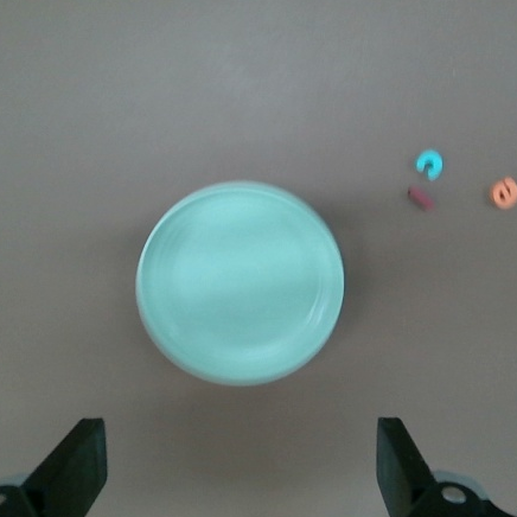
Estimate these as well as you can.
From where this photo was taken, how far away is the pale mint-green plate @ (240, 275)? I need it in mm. 457 mm
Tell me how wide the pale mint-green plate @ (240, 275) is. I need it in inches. 8 in
